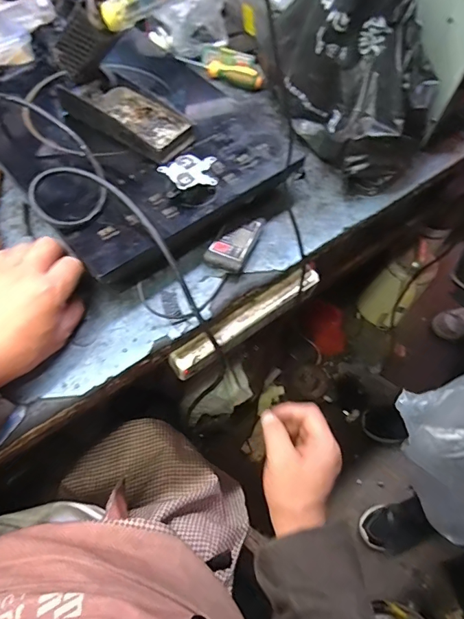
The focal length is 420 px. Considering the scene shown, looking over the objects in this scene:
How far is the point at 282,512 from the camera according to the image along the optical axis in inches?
16.06

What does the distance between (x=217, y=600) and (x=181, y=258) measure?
35.4 cm

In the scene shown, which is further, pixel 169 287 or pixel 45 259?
pixel 169 287

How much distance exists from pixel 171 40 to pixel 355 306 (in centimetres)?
99.5

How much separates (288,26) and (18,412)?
593 mm

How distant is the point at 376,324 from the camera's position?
53.27 inches

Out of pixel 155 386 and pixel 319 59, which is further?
pixel 155 386

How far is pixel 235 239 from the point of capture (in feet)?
1.61

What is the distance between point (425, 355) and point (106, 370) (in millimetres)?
1294

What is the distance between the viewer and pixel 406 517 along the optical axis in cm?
104.2

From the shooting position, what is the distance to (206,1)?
69.0cm

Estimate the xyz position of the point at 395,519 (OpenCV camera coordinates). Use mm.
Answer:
(411, 526, 1041)

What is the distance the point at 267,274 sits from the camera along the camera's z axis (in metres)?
0.49

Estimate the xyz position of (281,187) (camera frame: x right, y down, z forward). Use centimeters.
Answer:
(6.5, -16.3, 55.3)

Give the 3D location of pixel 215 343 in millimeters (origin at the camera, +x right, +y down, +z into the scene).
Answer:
(-19, 39, 479)

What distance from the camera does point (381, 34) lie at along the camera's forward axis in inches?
19.28

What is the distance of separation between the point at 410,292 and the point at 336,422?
0.44 metres

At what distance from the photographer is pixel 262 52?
63.5 centimetres

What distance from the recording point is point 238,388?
963mm

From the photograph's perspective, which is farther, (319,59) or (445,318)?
(445,318)

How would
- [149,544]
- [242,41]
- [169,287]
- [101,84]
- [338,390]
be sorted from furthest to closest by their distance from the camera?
[338,390]
[242,41]
[101,84]
[169,287]
[149,544]

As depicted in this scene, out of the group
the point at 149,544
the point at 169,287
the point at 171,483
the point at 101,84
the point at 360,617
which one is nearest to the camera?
the point at 360,617

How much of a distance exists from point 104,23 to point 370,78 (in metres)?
0.31
